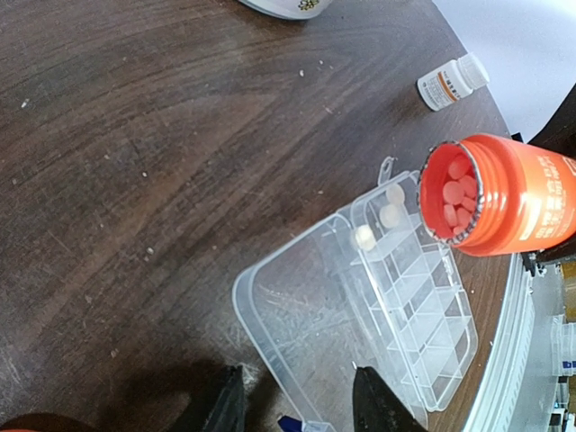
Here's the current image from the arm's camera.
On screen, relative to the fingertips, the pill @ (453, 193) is higher.
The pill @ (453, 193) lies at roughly 4.0 inches from the camera.
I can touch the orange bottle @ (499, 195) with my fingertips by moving 2.8 inches to the right, 2.3 inches up and 1.0 inches forward.
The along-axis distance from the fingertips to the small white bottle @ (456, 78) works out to 6.7 inches.
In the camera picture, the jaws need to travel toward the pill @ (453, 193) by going up.
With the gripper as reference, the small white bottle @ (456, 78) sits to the right.
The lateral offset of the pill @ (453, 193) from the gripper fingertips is 2.2 inches to the right.
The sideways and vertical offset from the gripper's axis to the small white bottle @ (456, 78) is 4.9 inches to the right and 4.4 inches up.
